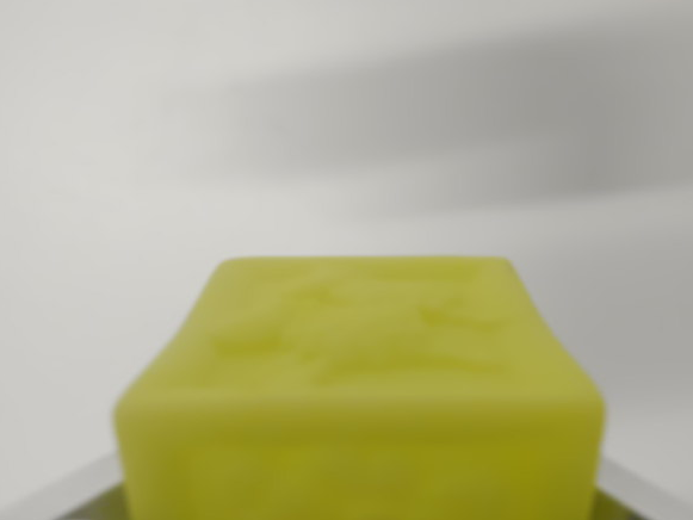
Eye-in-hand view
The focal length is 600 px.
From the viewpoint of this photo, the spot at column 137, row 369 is 32.7 cm away.
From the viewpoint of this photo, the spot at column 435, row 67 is 27.6 cm away.
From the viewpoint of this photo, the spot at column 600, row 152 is 28.5 cm away.
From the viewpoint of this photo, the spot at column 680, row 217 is 29.3 cm away.
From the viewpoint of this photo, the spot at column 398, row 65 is 27.6 cm away.
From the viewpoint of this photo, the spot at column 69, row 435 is 34.2 cm away.
